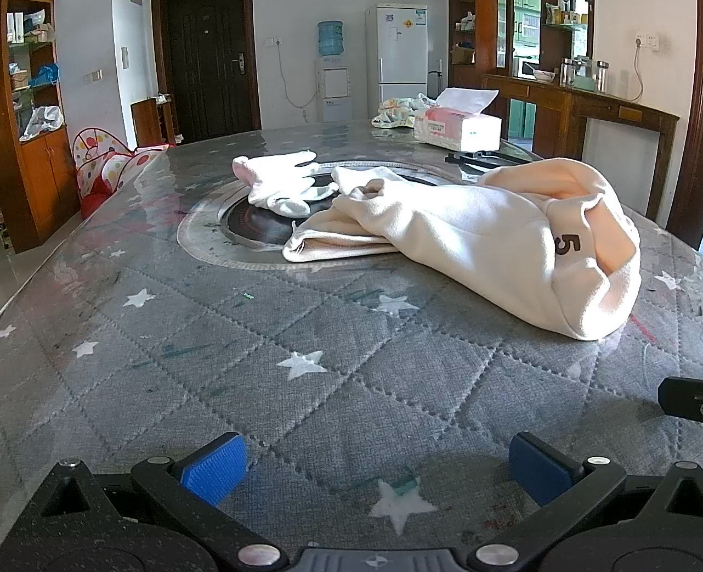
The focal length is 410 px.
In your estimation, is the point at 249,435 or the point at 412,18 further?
the point at 412,18

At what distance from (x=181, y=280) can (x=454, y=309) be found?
196 mm

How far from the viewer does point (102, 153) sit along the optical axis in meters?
2.90

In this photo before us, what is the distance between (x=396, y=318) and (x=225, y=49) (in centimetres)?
443.7

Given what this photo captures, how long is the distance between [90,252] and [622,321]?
1.547 ft

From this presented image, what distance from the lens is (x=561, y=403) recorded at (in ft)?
0.54

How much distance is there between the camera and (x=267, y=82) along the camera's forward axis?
383.2 centimetres

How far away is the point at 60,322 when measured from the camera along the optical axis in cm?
25.5

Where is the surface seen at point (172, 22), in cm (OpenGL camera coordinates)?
(-189.4, 281.8, -333.5)

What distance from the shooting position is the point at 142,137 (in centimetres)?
323.8

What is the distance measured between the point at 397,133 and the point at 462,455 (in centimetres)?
69.4

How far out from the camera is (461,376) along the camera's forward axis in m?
0.19

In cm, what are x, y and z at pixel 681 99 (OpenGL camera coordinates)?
(159.4, 101.3, -137.9)

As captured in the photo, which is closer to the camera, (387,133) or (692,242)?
(387,133)

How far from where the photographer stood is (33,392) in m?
0.19

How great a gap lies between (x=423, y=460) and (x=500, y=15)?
433.4cm

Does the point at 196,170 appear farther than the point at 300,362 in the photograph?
Yes

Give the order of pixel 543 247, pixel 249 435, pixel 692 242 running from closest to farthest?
pixel 249 435
pixel 543 247
pixel 692 242

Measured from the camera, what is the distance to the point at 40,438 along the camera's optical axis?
0.520ft

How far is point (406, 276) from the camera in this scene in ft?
0.89

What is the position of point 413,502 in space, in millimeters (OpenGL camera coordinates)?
(22, -77, -131)

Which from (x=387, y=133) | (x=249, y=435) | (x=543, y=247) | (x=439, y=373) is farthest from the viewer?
(x=387, y=133)

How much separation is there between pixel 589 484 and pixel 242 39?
14.954ft
